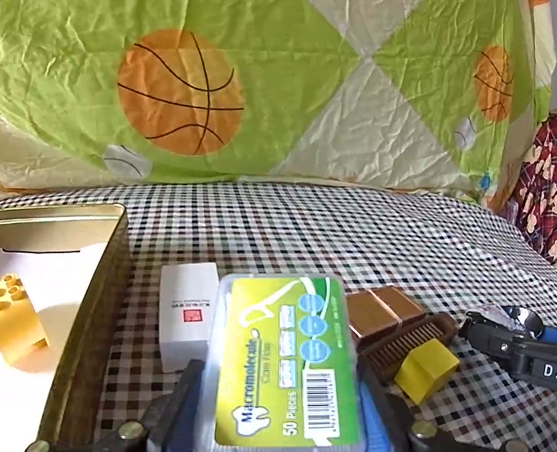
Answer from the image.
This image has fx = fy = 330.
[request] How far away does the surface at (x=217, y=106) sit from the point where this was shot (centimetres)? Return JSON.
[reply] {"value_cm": 37.7}
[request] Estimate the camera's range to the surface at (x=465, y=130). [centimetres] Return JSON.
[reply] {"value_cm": 52.0}
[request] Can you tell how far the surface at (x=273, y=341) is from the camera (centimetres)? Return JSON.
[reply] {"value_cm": 10.5}
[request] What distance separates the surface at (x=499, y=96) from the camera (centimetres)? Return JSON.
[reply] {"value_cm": 49.6}
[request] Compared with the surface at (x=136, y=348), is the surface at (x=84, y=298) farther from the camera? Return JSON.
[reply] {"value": false}
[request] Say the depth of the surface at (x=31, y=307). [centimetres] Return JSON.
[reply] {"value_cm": 14.2}
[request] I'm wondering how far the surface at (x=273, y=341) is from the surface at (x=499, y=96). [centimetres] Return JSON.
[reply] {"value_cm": 65.7}
